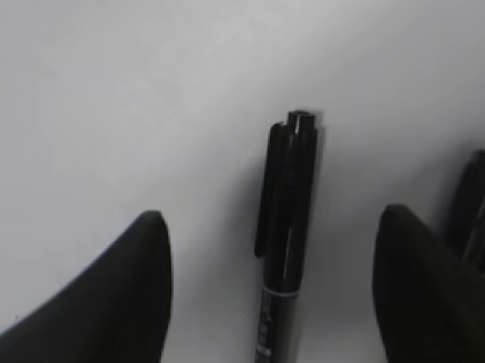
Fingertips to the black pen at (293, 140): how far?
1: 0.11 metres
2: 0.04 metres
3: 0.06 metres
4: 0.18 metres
2
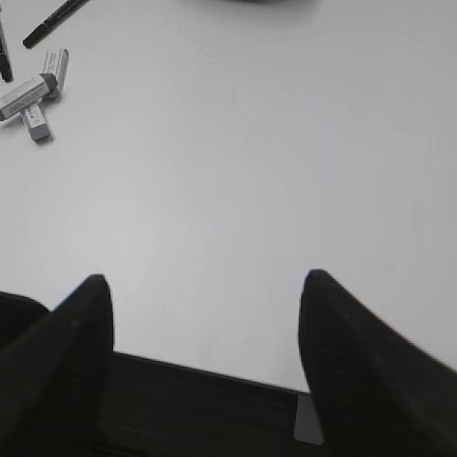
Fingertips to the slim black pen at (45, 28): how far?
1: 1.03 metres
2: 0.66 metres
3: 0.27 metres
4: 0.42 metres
4
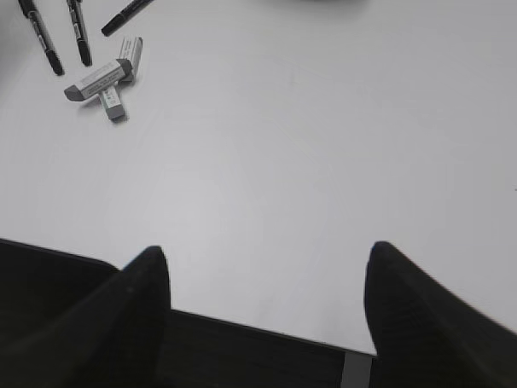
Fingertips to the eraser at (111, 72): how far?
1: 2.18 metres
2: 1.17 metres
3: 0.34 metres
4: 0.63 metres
3
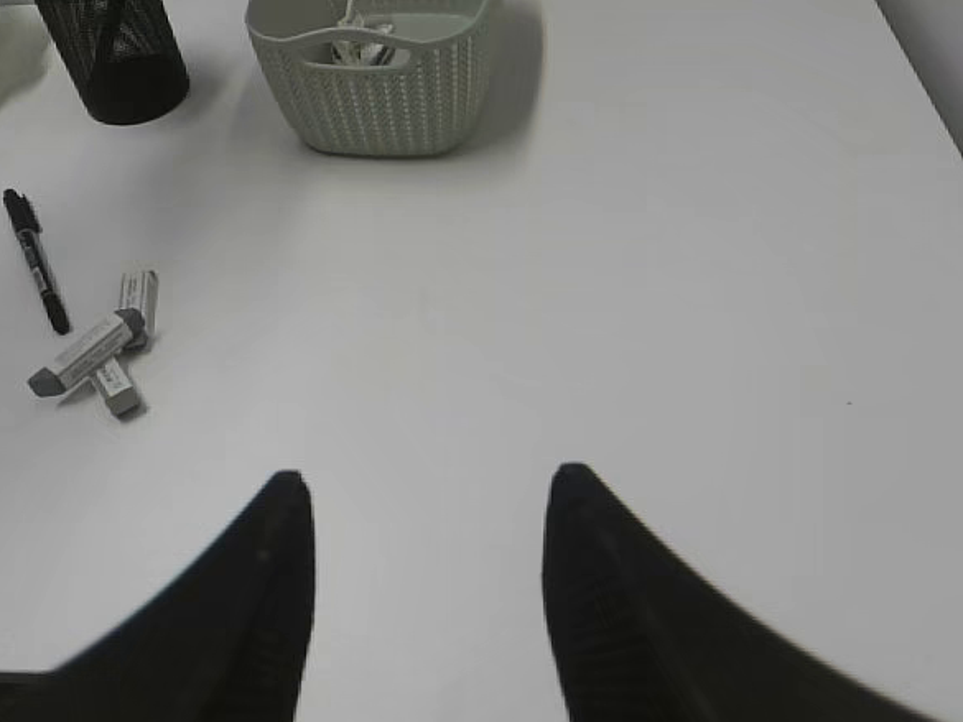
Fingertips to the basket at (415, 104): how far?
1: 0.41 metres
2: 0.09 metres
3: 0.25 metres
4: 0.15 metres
1
